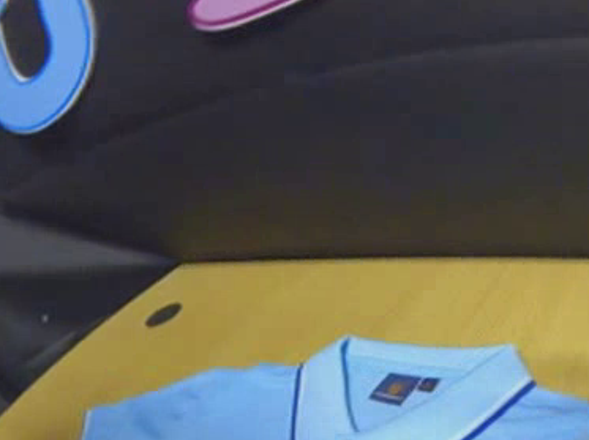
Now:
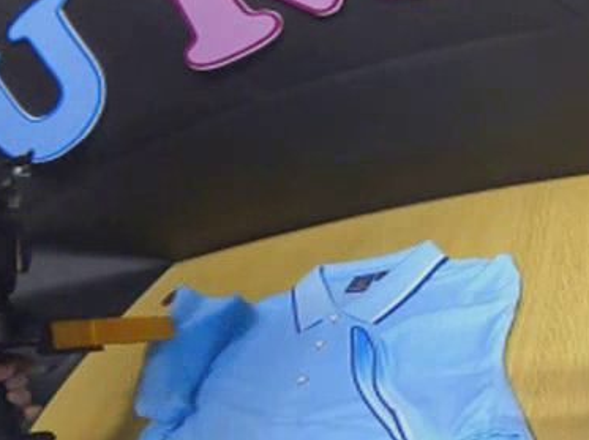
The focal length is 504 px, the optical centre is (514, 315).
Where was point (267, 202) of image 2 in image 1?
[297, 217]
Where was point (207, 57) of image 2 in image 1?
[220, 12]
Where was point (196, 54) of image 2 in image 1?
[206, 7]
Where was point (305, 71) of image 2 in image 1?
[368, 45]
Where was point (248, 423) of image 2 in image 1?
out of view
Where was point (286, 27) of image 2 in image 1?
out of view
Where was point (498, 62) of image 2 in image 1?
out of view
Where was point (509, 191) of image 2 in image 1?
out of view
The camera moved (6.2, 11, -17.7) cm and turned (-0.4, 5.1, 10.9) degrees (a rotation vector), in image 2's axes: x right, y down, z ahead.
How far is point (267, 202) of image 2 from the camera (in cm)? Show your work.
In image 1: (297, 217)
Lens distortion: too large to triangulate
Estimated depth ≈ 63.1 cm
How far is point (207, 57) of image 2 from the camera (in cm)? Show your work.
In image 1: (220, 12)
Lens distortion: too large to triangulate
Estimated depth ≈ 42.5 cm
